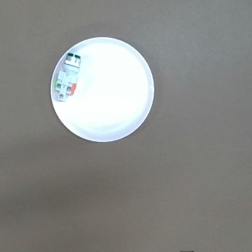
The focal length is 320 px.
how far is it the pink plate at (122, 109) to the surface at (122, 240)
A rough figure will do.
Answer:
0.26 m
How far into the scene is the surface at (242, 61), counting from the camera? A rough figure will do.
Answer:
0.59 m
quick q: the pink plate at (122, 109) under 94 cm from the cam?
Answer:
yep
